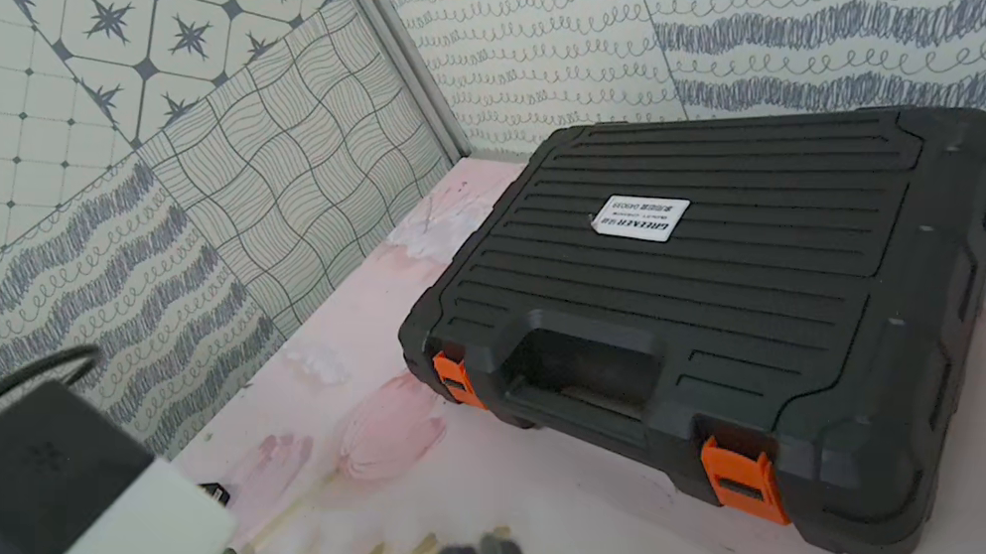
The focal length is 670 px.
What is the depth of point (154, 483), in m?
0.120
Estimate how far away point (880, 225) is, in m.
0.388
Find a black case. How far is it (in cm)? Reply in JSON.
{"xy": [754, 353], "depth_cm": 36.6}
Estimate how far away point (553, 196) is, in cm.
58.4
